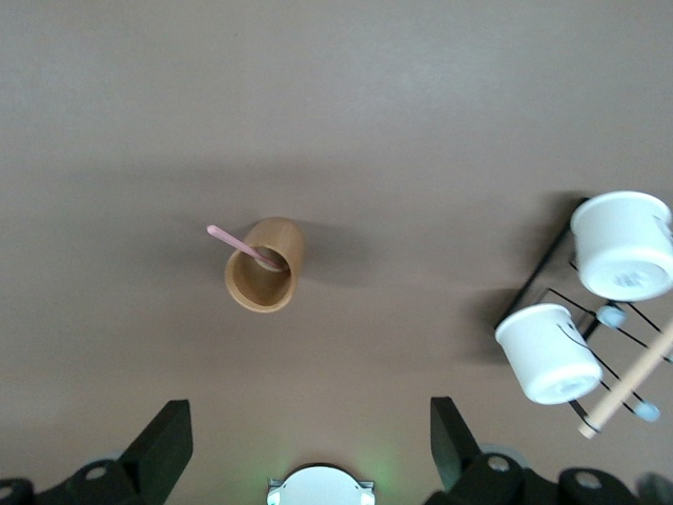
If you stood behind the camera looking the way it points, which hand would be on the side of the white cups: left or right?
right
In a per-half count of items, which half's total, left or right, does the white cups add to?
right
